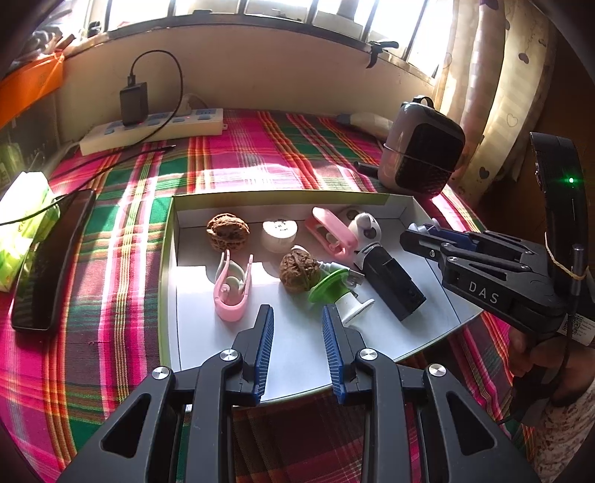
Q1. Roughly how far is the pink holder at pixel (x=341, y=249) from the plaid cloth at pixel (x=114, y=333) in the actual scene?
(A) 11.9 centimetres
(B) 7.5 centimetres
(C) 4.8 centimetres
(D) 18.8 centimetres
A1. (D) 18.8 centimetres

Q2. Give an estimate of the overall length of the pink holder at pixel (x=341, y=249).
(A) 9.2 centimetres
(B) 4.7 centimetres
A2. (B) 4.7 centimetres

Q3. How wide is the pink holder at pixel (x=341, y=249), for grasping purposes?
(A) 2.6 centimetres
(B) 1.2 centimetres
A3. (A) 2.6 centimetres

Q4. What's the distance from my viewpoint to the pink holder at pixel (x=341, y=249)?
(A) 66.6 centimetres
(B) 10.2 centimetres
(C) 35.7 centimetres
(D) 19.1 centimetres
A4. (D) 19.1 centimetres

